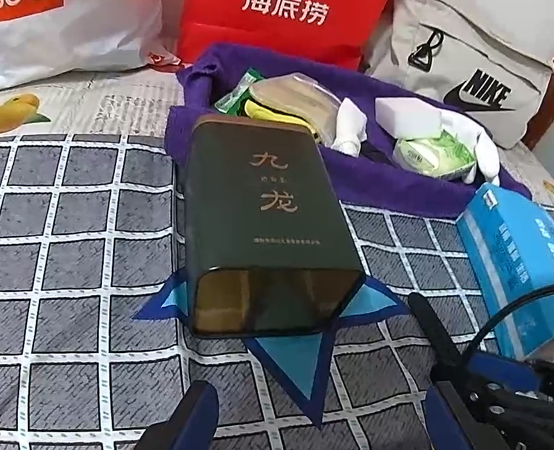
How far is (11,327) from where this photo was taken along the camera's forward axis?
16.1 centimetres

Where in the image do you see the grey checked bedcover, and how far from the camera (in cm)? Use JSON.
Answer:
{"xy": [37, 294], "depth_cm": 17.9}

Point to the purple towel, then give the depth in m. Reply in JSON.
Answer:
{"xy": [390, 180], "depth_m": 0.288}

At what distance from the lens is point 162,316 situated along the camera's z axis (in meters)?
0.19

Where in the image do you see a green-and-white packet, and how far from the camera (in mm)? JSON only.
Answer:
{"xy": [436, 155], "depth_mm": 342}

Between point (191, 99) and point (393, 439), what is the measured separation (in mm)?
283

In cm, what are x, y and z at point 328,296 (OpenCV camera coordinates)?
(2.5, 3.5, 18.3)

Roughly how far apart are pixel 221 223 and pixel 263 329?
0.07 metres

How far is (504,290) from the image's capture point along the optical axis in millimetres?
244

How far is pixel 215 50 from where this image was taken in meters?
0.38

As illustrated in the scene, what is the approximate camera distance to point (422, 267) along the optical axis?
276 mm

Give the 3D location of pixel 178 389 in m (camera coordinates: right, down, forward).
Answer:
(-0.047, 0.074, 0.159)

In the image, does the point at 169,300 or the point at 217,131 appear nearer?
the point at 169,300

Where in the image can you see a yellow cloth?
(266, 111)

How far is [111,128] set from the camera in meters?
0.30

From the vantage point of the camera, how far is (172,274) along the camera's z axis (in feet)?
0.67

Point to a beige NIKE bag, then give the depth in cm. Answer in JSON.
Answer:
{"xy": [469, 70], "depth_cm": 44.6}

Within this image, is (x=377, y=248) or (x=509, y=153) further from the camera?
(x=509, y=153)

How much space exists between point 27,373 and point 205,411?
116 millimetres

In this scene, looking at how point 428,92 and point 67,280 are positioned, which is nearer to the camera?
point 67,280

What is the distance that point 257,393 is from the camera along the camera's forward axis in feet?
0.57

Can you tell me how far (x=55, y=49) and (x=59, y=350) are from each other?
295 mm

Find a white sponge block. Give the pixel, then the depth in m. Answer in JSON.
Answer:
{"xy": [405, 114], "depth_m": 0.350}
